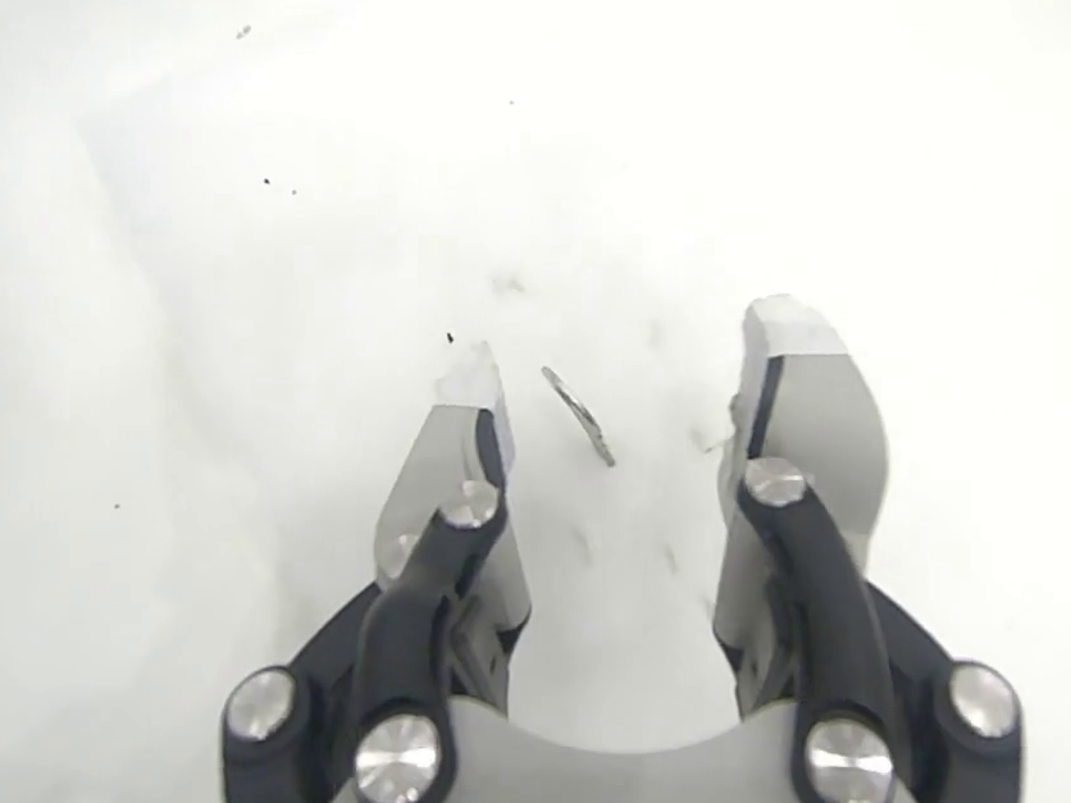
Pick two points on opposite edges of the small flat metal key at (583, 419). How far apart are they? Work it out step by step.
Real span ≈ 3.0 cm
Opposite edges: (547, 365), (614, 464)
Apparent span = √((614 - 547)² + (464 - 365)²) = 120 px
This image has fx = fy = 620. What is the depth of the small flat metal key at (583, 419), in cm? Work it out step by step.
Distance = focal length × real span / apparent span = 620 × 3.0 / 120 = 15.5 cm
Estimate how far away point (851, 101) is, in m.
0.19
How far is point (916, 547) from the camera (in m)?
0.16
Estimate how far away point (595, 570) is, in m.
0.15
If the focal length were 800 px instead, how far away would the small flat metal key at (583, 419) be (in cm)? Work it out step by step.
Distance = focal length × real span / apparent span = 800 × 3.0 / 120 = 20.0 cm
